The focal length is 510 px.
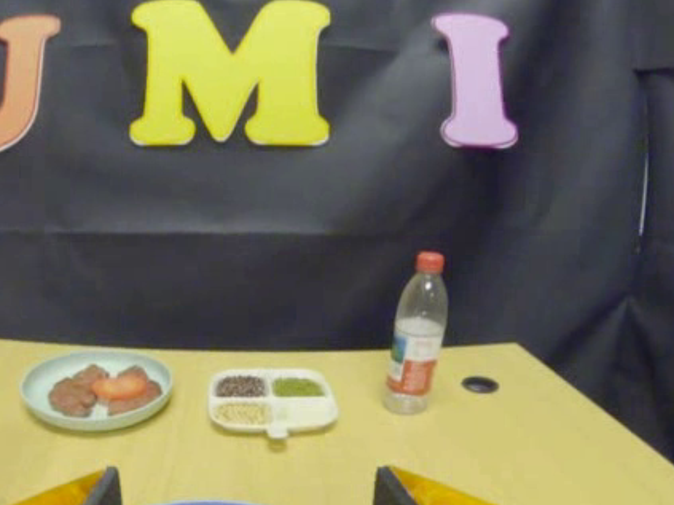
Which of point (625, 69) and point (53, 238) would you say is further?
point (625, 69)

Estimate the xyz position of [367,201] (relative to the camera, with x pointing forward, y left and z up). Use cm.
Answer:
(93.5, -5.7, 10.6)

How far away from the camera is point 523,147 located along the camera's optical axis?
3.221 feet

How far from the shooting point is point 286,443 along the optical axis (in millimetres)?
544

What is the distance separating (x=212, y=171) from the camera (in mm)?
866

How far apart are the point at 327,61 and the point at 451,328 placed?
65.0cm

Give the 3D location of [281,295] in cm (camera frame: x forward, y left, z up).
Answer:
(93.0, 10.0, -9.0)

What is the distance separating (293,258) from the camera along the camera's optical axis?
92.3 centimetres

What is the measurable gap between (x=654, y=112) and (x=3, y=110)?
130.4 cm

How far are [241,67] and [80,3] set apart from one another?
13.32 inches

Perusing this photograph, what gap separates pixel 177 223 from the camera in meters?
0.86

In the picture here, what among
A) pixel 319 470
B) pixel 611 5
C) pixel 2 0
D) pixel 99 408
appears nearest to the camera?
pixel 319 470

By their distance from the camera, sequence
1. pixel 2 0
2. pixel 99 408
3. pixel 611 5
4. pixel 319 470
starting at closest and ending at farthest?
pixel 319 470, pixel 99 408, pixel 2 0, pixel 611 5

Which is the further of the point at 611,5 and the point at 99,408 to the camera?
the point at 611,5

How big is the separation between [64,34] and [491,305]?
3.396ft

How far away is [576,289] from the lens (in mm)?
1035

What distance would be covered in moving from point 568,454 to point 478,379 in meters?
0.24

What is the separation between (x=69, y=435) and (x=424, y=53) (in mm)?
921

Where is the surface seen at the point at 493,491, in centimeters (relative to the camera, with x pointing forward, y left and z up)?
(46.0, -17.1, -28.0)

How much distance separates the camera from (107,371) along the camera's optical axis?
0.64m

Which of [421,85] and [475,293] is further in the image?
[475,293]

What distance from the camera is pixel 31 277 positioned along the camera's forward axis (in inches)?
31.40

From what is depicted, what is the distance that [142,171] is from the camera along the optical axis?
2.734 ft
